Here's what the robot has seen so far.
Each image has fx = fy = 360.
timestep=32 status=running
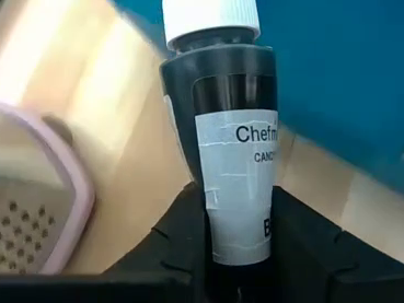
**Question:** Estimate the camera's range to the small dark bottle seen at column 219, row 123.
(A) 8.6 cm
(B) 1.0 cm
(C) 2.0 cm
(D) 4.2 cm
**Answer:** A

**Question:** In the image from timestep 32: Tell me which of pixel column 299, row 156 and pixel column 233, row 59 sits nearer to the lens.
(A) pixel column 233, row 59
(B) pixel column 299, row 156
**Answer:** A

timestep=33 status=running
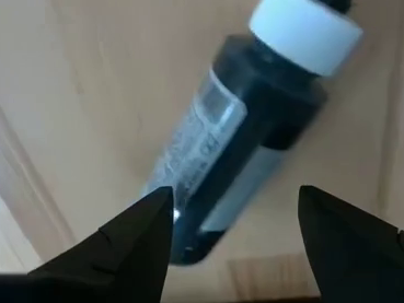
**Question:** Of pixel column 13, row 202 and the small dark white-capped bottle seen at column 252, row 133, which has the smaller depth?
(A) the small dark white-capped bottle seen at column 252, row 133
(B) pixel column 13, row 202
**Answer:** A

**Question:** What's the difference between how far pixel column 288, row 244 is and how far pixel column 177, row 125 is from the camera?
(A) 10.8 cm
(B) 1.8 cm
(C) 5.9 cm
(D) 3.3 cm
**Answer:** D

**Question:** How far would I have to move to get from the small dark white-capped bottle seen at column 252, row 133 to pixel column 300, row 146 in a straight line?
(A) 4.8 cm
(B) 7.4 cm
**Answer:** A

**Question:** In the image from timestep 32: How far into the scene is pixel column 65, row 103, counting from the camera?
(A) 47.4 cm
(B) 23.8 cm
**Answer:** B

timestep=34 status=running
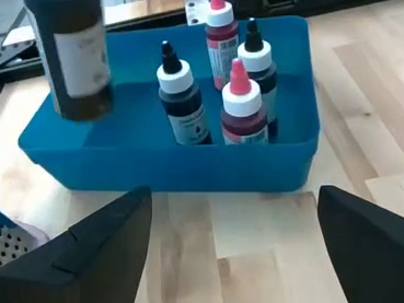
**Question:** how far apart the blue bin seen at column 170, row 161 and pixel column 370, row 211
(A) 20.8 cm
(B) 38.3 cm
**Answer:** A

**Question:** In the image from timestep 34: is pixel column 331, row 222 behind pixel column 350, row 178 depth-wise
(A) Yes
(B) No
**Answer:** B

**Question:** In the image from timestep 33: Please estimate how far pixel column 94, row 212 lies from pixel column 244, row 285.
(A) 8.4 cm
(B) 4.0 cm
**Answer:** A

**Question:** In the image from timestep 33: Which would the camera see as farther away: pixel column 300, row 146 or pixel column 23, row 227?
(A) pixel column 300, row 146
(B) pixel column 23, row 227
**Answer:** B

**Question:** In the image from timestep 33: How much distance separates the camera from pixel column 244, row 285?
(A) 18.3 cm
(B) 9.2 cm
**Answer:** A

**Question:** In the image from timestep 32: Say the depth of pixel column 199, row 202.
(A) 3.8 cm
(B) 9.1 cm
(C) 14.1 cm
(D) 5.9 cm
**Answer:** B

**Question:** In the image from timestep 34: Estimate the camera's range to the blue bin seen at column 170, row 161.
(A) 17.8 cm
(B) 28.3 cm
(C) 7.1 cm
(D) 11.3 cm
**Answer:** B

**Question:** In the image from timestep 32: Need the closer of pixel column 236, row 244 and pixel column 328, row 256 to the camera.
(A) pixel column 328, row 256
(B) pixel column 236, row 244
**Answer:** A

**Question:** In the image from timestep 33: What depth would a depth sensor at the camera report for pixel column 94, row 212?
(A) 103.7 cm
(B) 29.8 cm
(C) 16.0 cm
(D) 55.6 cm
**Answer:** C

